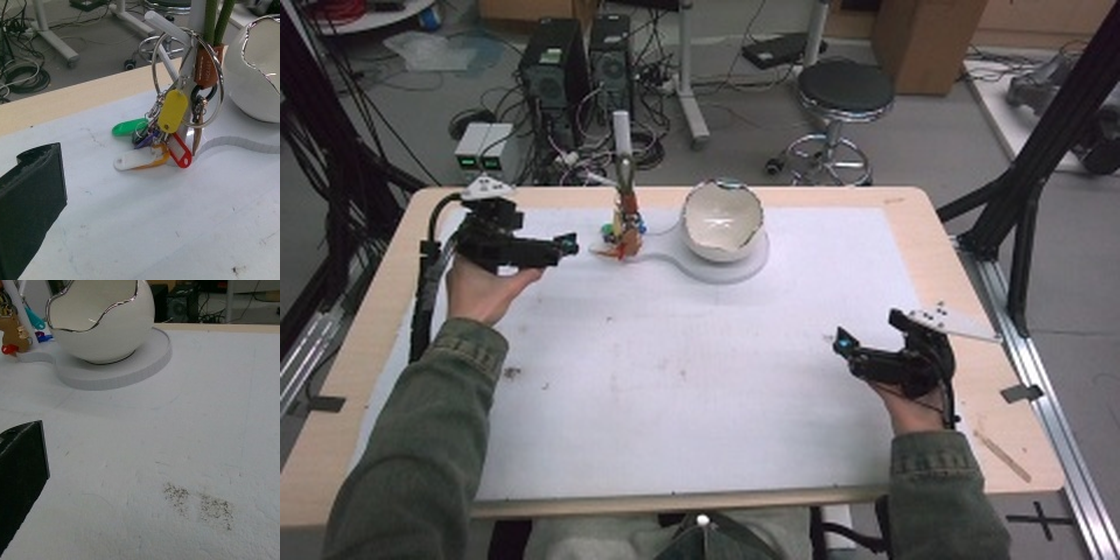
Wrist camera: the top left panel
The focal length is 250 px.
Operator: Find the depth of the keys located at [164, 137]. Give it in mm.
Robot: approximately 262 mm
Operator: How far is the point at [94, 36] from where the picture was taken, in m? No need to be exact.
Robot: approximately 1.76 m
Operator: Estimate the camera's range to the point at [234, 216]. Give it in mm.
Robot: approximately 246 mm
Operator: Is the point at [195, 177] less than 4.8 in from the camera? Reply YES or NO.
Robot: NO
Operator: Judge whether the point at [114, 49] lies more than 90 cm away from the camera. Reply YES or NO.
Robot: YES
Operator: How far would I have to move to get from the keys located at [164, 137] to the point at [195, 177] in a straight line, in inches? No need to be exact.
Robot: approximately 2 in
